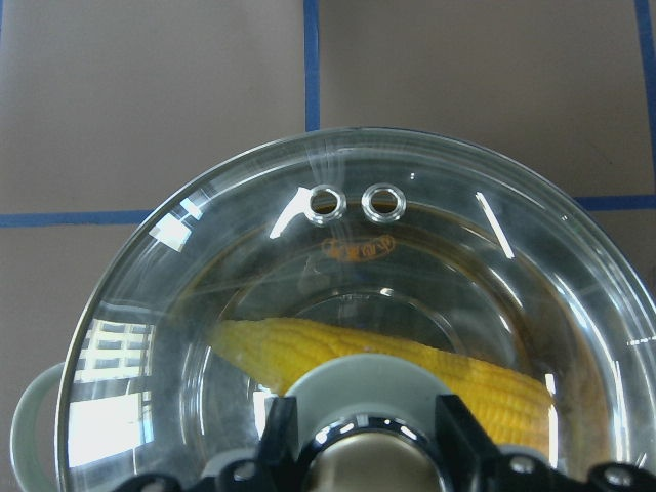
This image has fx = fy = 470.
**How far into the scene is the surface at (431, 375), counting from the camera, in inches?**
about 6.3 in

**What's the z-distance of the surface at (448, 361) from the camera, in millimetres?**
about 235 mm

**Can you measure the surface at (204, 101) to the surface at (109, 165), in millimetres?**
about 84 mm

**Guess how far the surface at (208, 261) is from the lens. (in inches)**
about 9.0 in

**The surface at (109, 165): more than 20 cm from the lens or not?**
yes

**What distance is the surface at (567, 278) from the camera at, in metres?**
about 0.214 m

